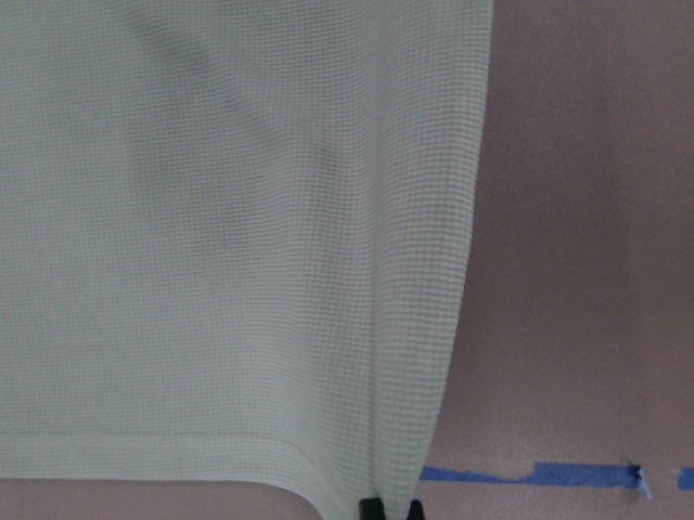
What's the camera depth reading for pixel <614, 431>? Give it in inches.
8.4 inches

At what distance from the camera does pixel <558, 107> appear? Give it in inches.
8.2 inches

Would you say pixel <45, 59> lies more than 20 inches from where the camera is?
no

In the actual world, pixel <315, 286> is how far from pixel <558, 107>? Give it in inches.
4.9 inches

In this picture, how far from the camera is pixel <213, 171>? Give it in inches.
8.6 inches

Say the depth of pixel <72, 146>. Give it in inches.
8.7 inches

